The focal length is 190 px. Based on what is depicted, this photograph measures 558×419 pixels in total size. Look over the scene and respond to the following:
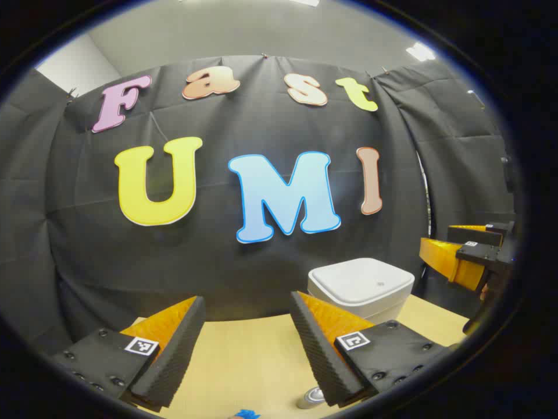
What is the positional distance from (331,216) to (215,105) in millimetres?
587

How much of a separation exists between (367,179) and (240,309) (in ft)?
2.374

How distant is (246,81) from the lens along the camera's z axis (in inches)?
21.41

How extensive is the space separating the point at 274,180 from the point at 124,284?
2.305ft

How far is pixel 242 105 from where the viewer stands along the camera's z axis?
54.6cm

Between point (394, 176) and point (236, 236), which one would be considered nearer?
point (236, 236)

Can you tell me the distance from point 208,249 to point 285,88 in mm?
732

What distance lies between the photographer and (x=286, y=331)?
1.707ft

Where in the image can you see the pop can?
(311,397)

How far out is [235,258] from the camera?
0.564 meters

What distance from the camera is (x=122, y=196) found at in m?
0.455

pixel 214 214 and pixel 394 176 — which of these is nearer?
pixel 214 214

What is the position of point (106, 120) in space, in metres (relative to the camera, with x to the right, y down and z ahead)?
(-0.649, -0.427, 0.405)

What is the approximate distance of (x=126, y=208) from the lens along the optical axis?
0.459 m

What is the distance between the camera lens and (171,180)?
19.92 inches

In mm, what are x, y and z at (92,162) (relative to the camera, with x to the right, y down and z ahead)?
(-690, -224, 411)

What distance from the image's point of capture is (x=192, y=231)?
1.739 feet
